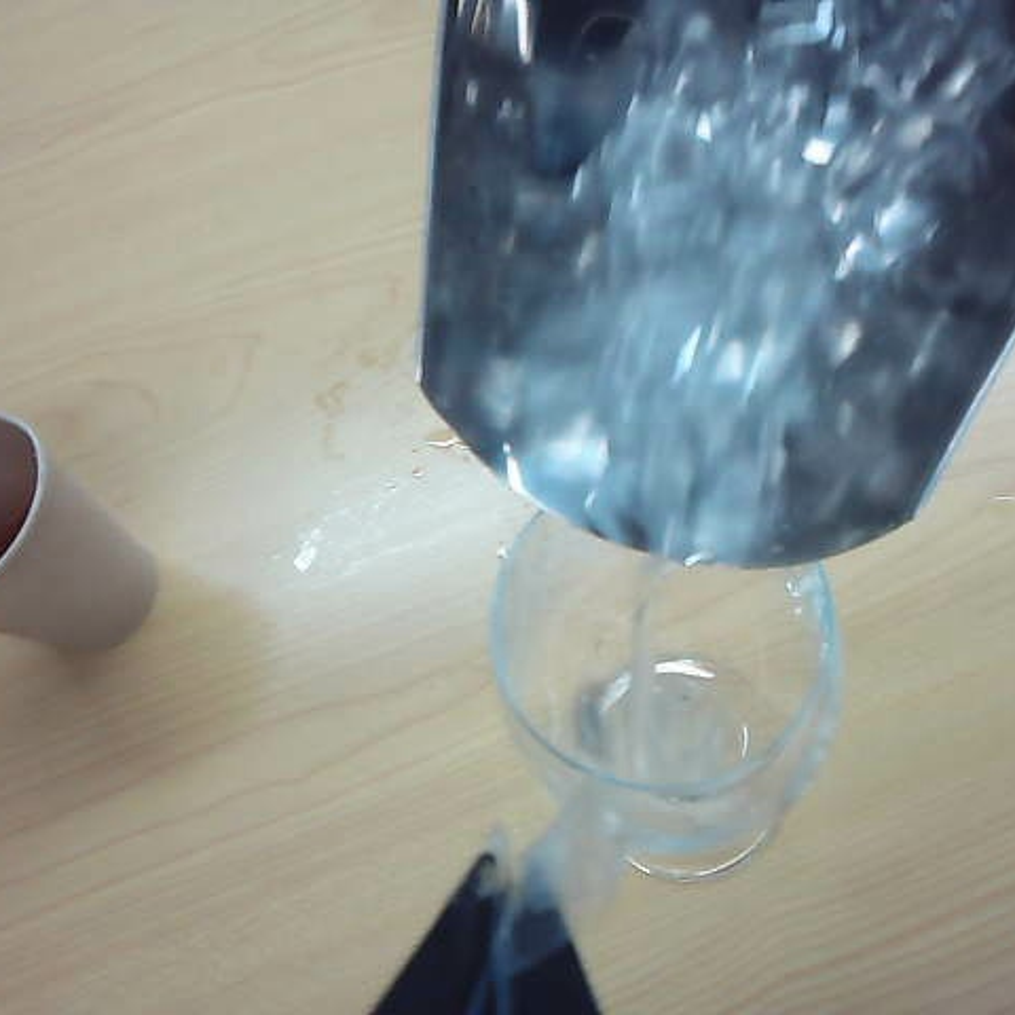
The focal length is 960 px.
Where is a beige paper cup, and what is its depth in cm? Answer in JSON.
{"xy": [62, 580], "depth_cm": 35.2}
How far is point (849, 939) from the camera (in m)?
0.33
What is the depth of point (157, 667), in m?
0.40
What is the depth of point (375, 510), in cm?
41.9
